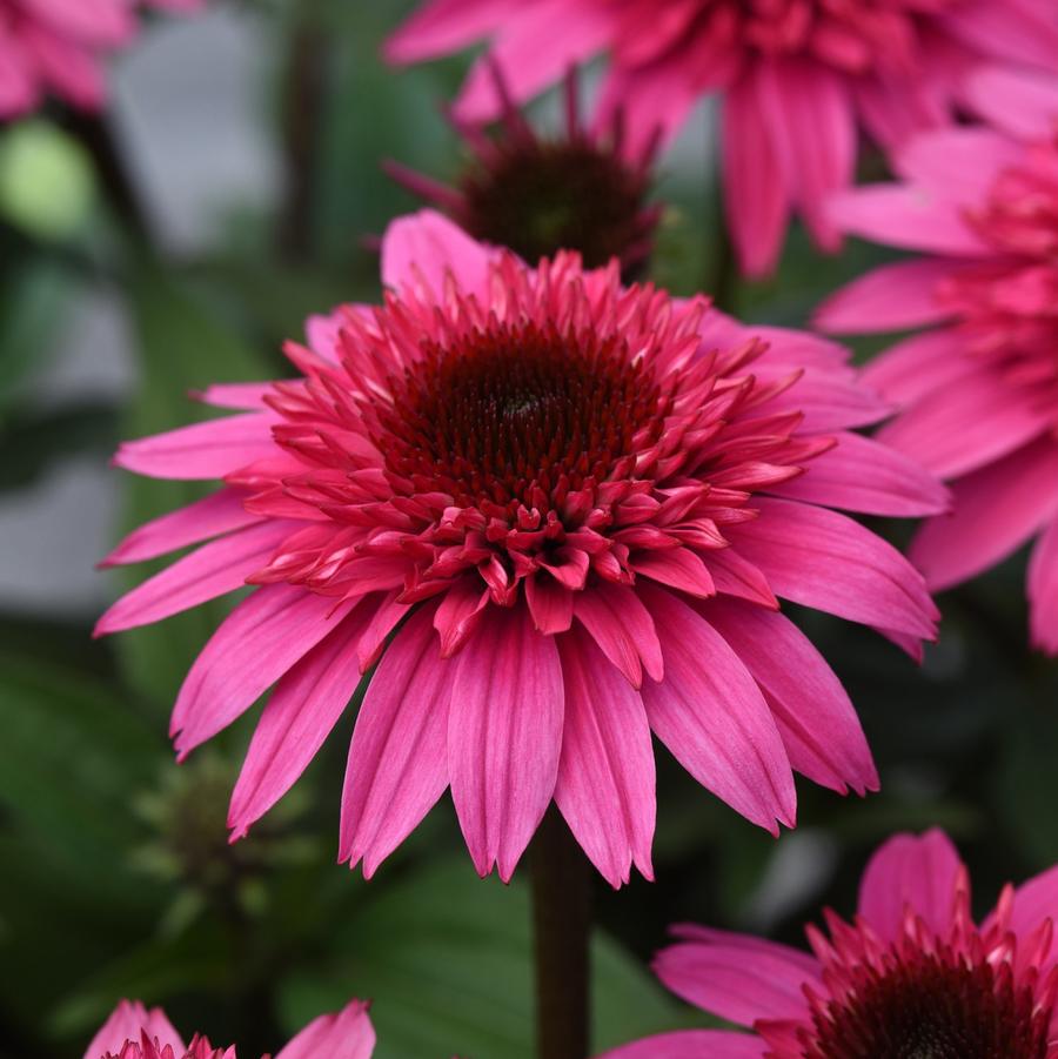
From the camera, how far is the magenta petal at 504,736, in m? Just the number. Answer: 0.261
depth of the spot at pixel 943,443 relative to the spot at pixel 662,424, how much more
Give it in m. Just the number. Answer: 0.057
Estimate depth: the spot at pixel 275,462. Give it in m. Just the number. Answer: 0.288
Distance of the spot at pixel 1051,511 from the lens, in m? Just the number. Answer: 0.331
